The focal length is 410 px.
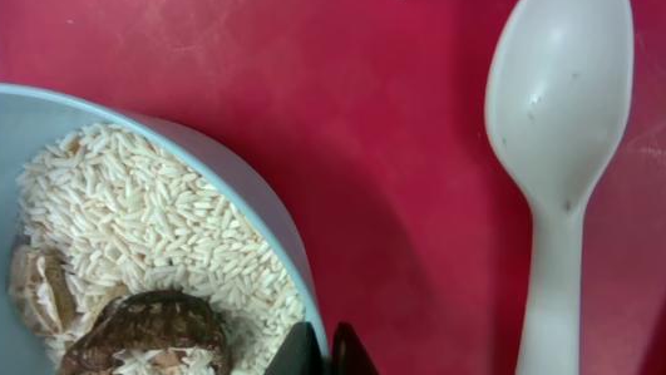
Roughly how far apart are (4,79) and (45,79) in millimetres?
13

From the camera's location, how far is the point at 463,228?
11.9 cm

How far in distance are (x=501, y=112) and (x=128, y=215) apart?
0.102m

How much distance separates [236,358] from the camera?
11.9 centimetres

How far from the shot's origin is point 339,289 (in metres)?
0.128

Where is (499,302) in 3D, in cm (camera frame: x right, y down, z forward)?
(5.2, 3.6, 12.5)

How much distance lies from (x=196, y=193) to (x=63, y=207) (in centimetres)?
4.0

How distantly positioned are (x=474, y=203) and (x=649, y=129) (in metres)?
0.048

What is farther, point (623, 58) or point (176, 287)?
point (176, 287)

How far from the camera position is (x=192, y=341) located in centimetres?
10.6

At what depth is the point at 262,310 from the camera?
0.379 ft

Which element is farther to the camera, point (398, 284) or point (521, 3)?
point (398, 284)

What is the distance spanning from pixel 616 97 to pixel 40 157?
0.149 metres

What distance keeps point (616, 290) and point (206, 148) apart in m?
0.125

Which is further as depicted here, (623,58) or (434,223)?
(434,223)

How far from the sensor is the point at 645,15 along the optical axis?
0.332ft

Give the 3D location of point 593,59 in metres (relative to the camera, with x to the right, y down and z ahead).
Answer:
(0.061, -0.030, 0.096)

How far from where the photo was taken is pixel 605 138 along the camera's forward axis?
101 mm

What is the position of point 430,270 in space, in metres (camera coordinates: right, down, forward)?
(0.030, 0.025, 0.124)

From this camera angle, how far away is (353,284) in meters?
0.127

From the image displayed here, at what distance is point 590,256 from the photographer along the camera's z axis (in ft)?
0.392
